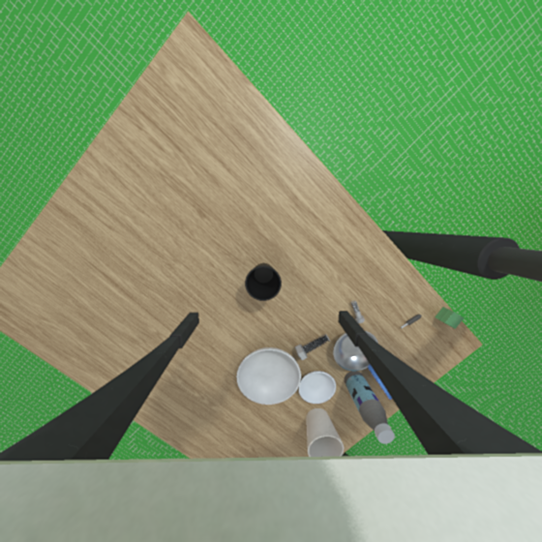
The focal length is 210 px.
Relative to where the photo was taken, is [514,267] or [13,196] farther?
[13,196]

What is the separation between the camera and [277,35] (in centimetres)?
99.3

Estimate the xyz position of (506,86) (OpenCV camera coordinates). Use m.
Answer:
(1.188, -0.929, 1.063)

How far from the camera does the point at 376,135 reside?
1.097m

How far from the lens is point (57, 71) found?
100.3 centimetres

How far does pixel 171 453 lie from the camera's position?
1520 mm

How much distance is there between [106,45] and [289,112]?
903 mm

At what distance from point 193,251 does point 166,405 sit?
393 millimetres

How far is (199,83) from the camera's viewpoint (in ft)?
1.230

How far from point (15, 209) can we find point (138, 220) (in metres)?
1.338

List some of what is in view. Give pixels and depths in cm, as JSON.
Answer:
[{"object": "bowl", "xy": [268, 376], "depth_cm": 50.5}, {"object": "bolt", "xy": [311, 346], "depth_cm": 47.0}, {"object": "plug", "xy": [412, 320], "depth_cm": 47.6}, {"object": "cup", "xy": [263, 283], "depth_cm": 45.3}, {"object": "bottle", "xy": [369, 406], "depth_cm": 41.6}]

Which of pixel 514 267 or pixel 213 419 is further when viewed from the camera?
pixel 213 419

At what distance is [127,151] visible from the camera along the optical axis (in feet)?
1.298

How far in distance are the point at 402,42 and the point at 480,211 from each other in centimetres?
96.2

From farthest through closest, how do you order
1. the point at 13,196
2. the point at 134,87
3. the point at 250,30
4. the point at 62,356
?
the point at 13,196, the point at 250,30, the point at 62,356, the point at 134,87

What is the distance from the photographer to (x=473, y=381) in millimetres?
1449

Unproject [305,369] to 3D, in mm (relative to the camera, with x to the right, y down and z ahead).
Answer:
(83, 237, 508)

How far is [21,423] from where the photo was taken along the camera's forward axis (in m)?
1.432
